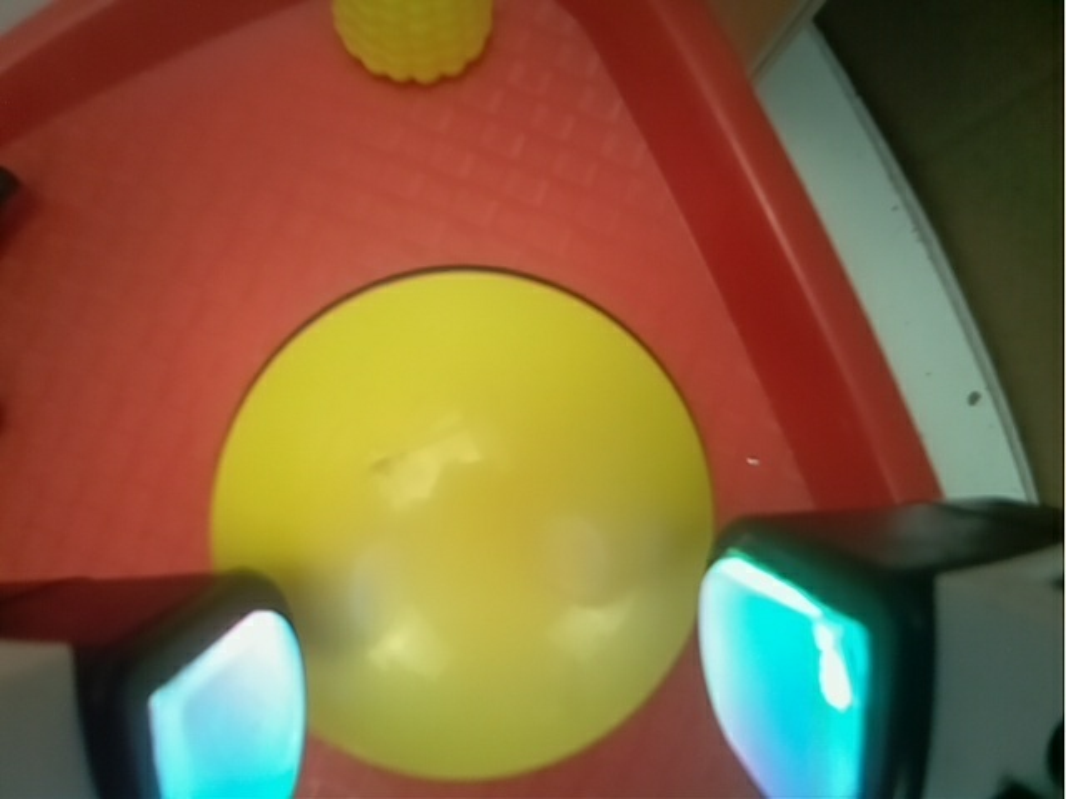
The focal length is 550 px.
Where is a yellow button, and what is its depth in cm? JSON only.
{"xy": [458, 466], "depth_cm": 7.3}
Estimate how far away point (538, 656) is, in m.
0.07
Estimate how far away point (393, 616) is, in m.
0.07
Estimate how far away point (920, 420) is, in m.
0.12
